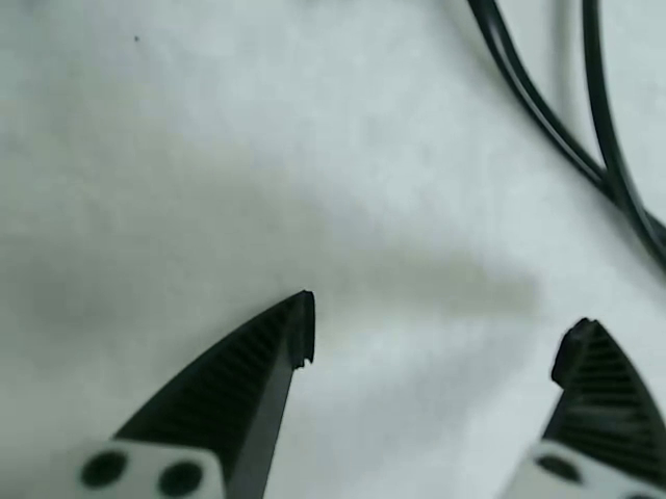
Between the surface at [43, 36] and the surface at [384, 467], the more distant from the lens is the surface at [384, 467].
Between the surface at [548, 453] and the surface at [258, 74], the lens is nearest to the surface at [548, 453].
In this image, the depth of the surface at [484, 103] is roughly 0.118 m.
Going straight from the surface at [96, 171] to the surface at [43, 36] covers 0.032 m.
The surface at [96, 171] has a depth from the camera of 0.116 m.
